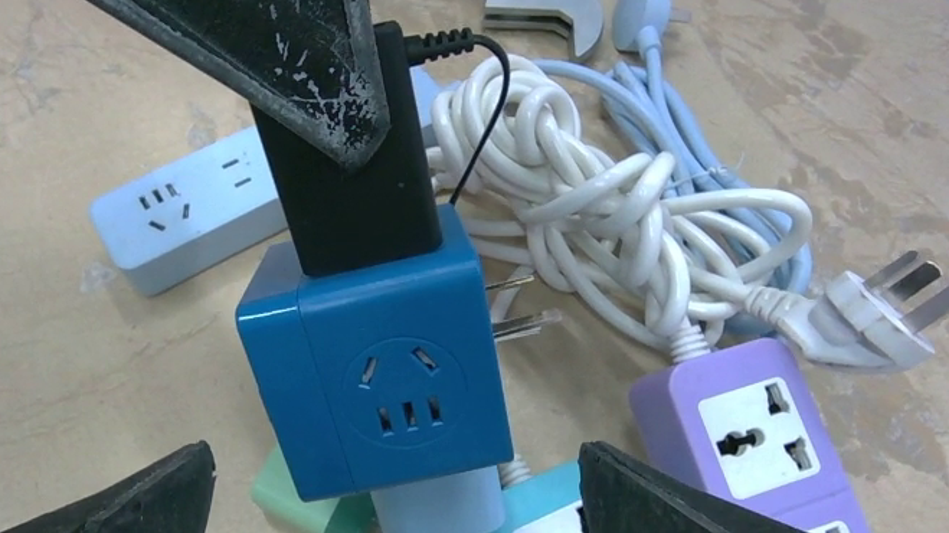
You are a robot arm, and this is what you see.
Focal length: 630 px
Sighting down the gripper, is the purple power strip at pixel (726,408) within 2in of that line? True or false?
false
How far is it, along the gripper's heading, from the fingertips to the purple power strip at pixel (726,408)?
4.4cm
